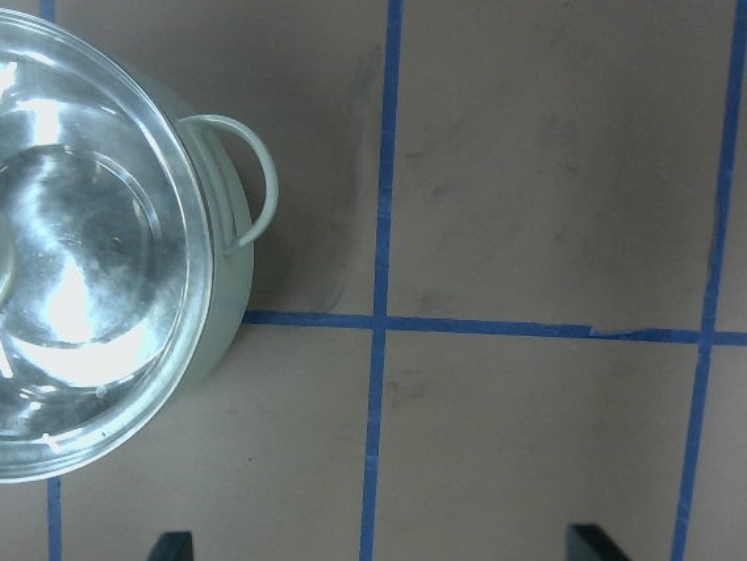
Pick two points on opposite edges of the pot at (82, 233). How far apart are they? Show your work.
Real span ≈ 21.0 cm
Opposite edges: (91, 46), (91, 460)
Span in the image = 460 − 46 = 414 px
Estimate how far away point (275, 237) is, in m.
0.441
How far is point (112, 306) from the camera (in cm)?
39.8
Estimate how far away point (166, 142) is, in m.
0.305
